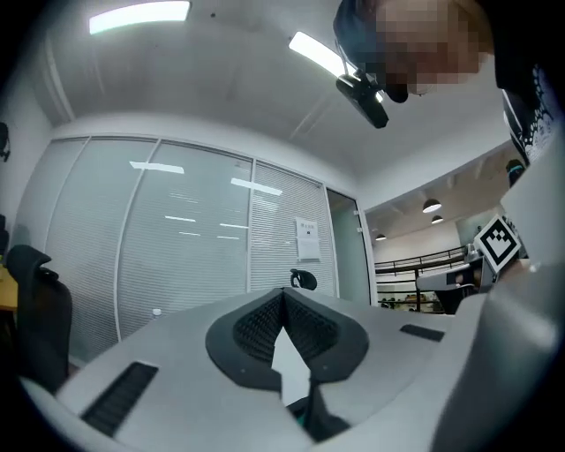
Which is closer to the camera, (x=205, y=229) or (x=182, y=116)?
(x=205, y=229)

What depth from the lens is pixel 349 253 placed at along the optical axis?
2.168 meters

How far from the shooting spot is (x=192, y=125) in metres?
1.218

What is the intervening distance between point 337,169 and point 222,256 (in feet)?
8.020

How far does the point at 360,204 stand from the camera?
2369 millimetres

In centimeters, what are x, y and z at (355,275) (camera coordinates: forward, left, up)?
(202.2, -127.6, -88.0)

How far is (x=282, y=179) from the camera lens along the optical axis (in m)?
1.606

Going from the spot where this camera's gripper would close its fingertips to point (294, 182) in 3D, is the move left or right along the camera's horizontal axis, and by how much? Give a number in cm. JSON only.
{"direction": "right", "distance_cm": 17.1}

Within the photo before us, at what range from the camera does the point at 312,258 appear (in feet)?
4.772

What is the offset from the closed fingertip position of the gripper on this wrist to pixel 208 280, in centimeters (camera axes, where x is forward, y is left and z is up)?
(81.3, 56.9, -38.3)

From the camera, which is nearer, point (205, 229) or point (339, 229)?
point (205, 229)

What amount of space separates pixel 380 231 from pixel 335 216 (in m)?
3.686

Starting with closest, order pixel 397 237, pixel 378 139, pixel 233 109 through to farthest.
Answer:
pixel 233 109 → pixel 378 139 → pixel 397 237

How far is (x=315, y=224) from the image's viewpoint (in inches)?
63.89

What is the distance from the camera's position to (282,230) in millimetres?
1383

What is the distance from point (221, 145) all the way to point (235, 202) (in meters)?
0.759

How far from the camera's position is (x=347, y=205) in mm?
2404

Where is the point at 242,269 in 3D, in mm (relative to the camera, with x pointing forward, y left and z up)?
(1070, 324, -383)

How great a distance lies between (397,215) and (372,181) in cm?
297.0

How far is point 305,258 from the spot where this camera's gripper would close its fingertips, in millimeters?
1364

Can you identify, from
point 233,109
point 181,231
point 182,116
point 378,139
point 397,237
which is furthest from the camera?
point 397,237

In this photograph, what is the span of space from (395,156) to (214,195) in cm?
300.2

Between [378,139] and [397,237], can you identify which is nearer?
[378,139]

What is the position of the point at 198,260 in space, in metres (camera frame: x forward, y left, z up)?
(0.929, 0.646, -0.285)

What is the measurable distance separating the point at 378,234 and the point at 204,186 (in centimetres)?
613.3

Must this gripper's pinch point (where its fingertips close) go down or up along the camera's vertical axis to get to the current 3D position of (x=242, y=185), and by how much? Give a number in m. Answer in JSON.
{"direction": "up", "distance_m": 0.452}

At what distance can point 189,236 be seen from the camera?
949 millimetres
